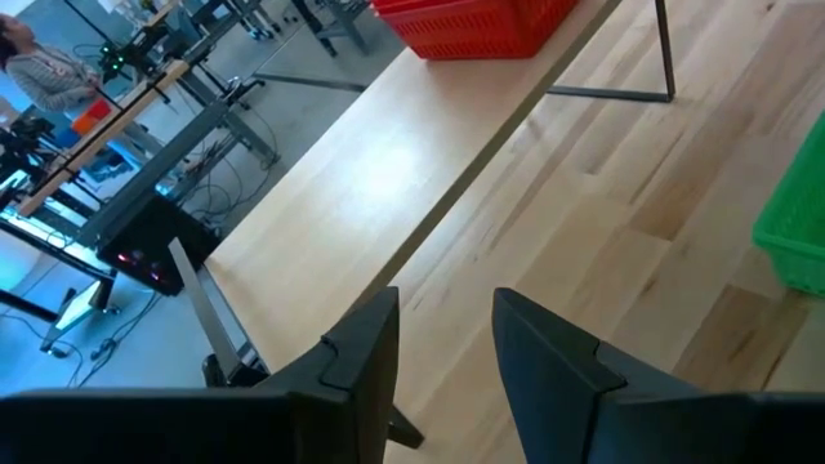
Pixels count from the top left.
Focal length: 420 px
<question>Which side of the green basket near (x=789, y=227) would you tap to send it toward the middle of the picture, right or left?
A. left
B. right</question>
<answer>B</answer>
<question>Starting from the middle of the photo, should the arm slide right or left to touch the green basket near (x=789, y=227)?
A. right
B. left</question>
<answer>A</answer>
